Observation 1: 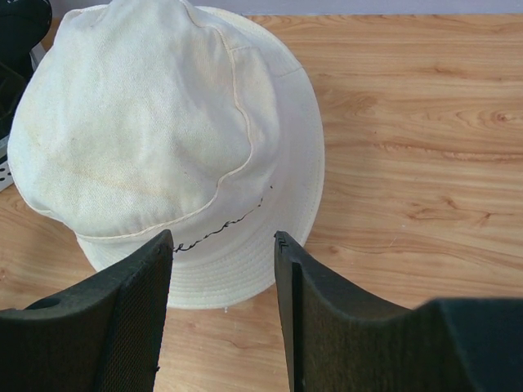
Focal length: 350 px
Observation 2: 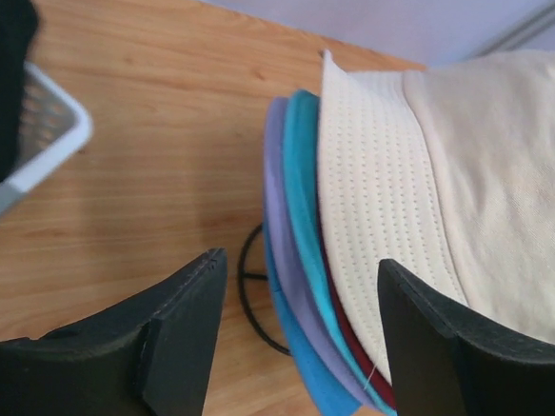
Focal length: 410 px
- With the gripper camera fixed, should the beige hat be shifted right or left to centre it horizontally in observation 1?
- right
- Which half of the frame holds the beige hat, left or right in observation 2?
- right
